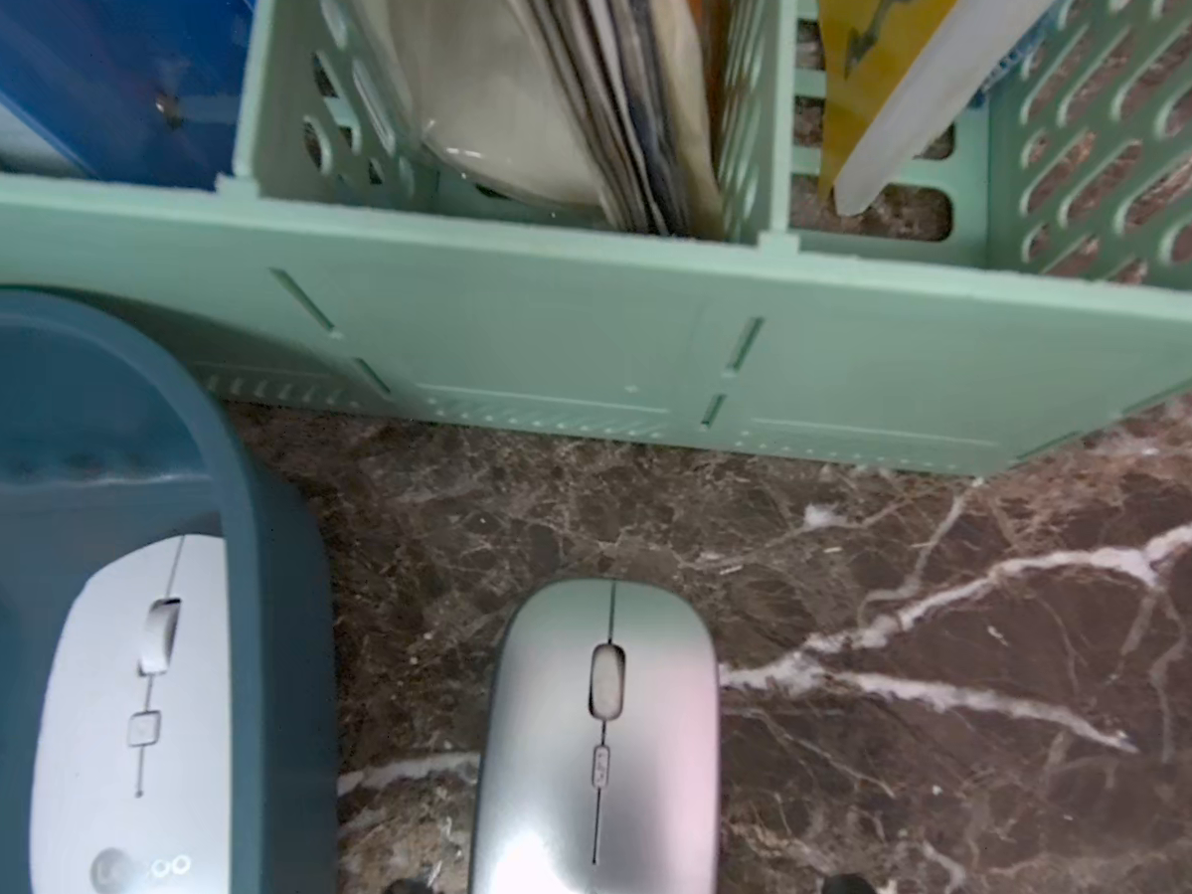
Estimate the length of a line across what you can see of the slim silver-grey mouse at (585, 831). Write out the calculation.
True size ≈ 5.5 cm
Edge pixels: (477, 823), (716, 841)
Size in the image = sqrt((716 - 477)^2 + (841 - 823)^2) = 240 px
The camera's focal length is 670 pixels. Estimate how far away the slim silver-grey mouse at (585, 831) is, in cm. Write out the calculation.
Distance from the camera = focal length * true size / size in the image = 670 * 5.5 / 240 = 15.4 cm
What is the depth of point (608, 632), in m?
0.163
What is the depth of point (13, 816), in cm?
17.1
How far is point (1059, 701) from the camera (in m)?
0.182
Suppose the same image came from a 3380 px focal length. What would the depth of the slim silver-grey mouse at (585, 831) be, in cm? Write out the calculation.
Distance from the camera = focal length * true size / size in the image = 3380 * 5.5 / 240 = 77.5 cm
